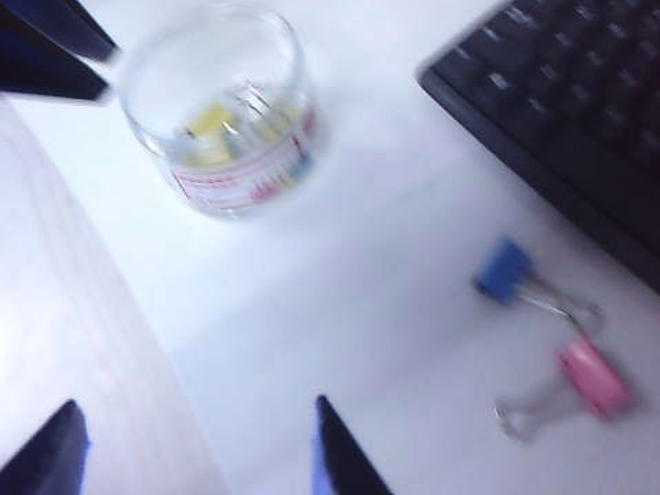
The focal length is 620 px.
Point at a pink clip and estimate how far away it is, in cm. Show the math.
Position in the image: (586, 367)
Edges: (578, 390), (609, 365)
Span in the image = sqrt((609 - 578)^2 + (390 - 365)^2) = 40 px
Physical span ≈ 1.6 cm
Distance = focal length * physical span / span in the image = 620 * 1.6 / 40 = 24.8 cm
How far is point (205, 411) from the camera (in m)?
0.288
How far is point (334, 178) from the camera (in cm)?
34.3
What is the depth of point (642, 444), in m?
0.236
